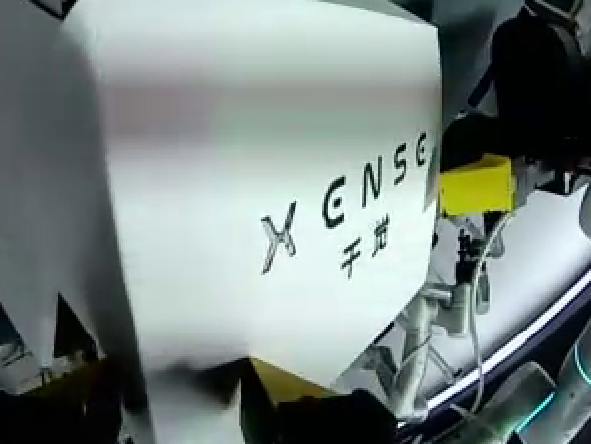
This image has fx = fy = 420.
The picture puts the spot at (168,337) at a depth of 0.101 m.
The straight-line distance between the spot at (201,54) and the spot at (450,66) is 0.422 m.
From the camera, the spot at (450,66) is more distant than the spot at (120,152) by 0.356 m.
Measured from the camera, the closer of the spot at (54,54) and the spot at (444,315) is the spot at (54,54).
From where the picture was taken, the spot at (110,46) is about 0.065 m away.
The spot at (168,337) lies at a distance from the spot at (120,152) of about 0.051 m.
